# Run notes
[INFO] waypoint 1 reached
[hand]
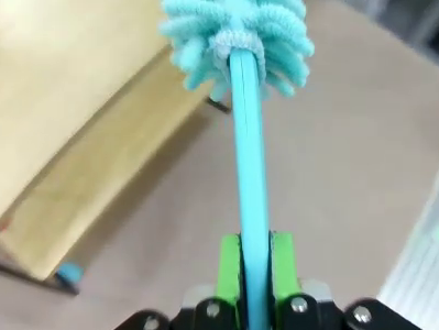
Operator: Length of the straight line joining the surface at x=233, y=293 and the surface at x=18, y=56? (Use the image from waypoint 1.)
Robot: ~30.8 cm
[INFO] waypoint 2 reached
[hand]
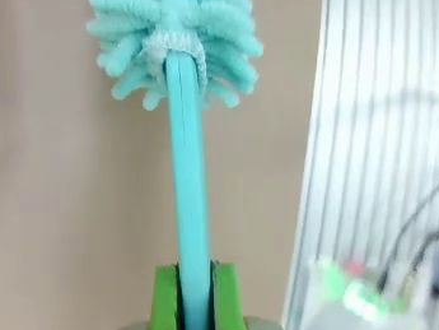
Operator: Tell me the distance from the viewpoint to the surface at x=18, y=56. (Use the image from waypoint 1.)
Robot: ~32.1 cm
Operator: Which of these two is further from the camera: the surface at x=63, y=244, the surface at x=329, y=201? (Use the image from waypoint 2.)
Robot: The surface at x=329, y=201
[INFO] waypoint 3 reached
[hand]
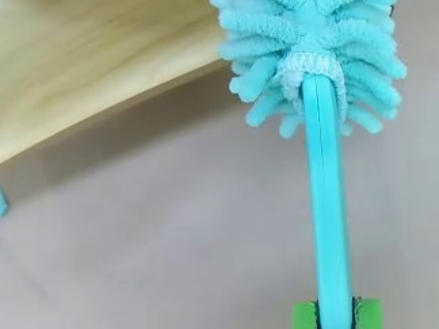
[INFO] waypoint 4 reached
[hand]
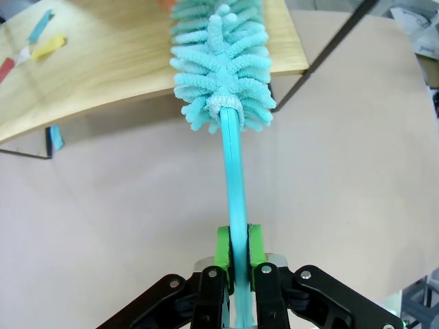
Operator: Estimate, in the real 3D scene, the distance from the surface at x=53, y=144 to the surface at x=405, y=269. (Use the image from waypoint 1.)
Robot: ~74.5 cm
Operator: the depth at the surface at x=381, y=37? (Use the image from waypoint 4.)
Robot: ~41.6 cm
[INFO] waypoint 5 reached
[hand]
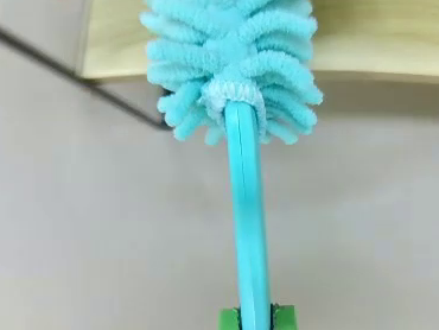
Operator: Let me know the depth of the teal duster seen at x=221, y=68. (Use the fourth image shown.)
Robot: ~13.7 cm
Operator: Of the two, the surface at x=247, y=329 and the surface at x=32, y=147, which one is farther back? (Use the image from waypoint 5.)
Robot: The surface at x=32, y=147
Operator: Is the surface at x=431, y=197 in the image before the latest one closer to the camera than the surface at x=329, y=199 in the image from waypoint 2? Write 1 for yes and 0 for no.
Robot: 1
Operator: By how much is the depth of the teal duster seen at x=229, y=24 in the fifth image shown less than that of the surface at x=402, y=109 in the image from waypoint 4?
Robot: 26.6 cm
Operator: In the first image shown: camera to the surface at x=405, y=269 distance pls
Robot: ~76.8 cm
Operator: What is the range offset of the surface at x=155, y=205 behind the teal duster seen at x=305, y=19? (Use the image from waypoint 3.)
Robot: ~30.3 cm
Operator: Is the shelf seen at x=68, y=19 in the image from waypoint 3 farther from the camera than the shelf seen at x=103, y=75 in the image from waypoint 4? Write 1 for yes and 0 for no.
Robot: 1
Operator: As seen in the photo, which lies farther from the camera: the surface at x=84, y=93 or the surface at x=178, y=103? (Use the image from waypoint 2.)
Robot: The surface at x=84, y=93
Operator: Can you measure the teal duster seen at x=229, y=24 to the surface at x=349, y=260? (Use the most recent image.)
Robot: ~27.7 cm
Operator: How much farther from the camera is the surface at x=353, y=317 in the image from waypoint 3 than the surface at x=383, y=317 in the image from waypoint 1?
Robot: 3.2 cm
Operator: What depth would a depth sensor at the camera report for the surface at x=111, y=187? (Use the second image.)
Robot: ~46.8 cm
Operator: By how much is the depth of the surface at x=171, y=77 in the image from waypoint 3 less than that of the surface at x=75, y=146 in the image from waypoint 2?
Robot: 18.2 cm
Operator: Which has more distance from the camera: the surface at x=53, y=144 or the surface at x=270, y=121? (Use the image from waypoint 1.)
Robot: The surface at x=270, y=121
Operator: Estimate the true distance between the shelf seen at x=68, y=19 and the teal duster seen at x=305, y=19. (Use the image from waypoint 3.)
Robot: ~20.4 cm
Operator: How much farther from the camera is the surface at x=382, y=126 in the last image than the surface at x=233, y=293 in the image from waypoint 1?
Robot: 25.3 cm
